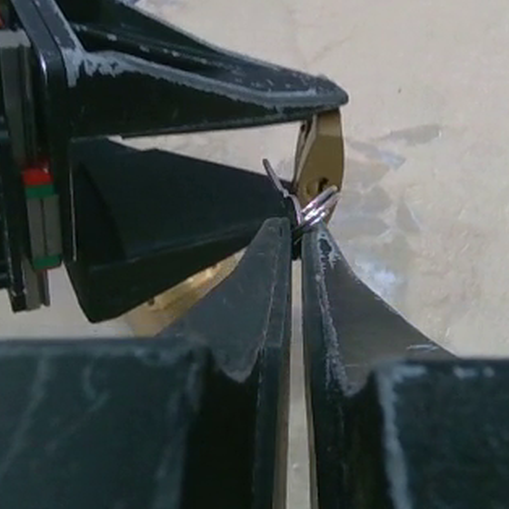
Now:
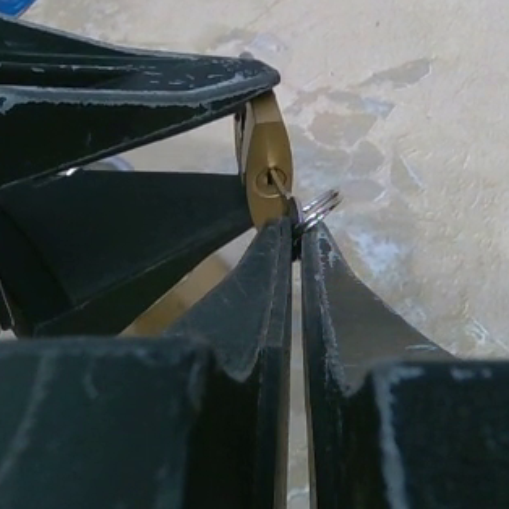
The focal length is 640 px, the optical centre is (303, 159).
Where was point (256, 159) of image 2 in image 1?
moved
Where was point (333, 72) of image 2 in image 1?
[356, 125]
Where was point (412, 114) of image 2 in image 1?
[420, 169]
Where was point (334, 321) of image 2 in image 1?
on the gripper
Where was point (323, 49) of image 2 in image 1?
[350, 105]
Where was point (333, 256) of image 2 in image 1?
on the gripper
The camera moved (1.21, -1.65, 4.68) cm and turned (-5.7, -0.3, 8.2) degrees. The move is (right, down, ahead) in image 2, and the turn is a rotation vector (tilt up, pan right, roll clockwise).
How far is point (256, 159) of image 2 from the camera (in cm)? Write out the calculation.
Match in image 1: it moved, so can't triangulate
Depth ≈ 16.9 cm
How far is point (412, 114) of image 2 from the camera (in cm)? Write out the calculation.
Match in image 1: (420, 169)
Lens distortion: small
Corrected for the turn = (420, 169) rotated by (5.7, 0.3, -8.2) degrees = (420, 88)
Disparity in y = 88 − 114 = -26 px
Pixels from centre = 88 − 159 = -71 px
Depth = (focal length × move down − pixels from centre × move ahead) / disparity = (640 × (-1.65) − (-71) × 4.68) / (-26) = (-1056 − (-332.28)) / (-26) = -723.72 / (-26) = 27.8 cm
